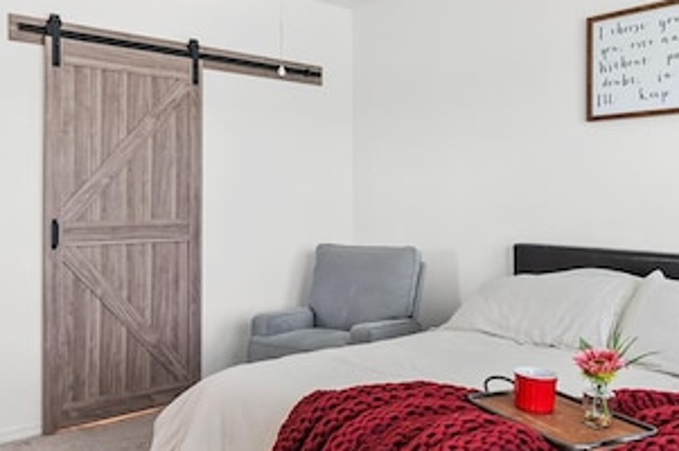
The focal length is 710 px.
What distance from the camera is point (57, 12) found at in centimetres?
379

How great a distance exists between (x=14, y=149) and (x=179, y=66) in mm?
1054

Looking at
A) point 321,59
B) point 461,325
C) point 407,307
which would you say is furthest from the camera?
point 321,59

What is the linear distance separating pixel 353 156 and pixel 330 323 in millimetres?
1373

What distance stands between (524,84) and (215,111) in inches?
74.8

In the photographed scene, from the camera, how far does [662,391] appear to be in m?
2.24

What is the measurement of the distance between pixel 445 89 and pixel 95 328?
8.22ft

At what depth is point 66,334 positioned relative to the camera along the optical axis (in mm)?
3898

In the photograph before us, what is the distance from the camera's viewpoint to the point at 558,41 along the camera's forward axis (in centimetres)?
372

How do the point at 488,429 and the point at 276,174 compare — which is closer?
the point at 488,429

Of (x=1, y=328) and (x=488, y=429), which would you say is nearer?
(x=488, y=429)

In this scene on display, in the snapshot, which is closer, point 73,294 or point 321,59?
point 73,294

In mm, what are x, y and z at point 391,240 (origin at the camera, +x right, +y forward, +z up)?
(362, 4836, -92)

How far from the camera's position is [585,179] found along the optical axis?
3616 millimetres

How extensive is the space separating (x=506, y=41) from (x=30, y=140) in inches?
105

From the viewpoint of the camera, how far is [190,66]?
4.27 meters

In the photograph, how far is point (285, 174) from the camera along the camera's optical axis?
15.8ft

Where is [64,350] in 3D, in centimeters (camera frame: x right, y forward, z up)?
(-147, 389, -66)

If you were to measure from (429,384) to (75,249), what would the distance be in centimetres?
244

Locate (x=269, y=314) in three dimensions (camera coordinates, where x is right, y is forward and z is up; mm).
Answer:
(-405, 4213, -516)

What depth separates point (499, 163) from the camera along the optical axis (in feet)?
13.3

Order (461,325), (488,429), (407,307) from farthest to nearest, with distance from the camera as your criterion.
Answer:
(407,307) > (461,325) > (488,429)

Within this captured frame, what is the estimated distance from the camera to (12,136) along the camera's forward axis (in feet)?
12.1
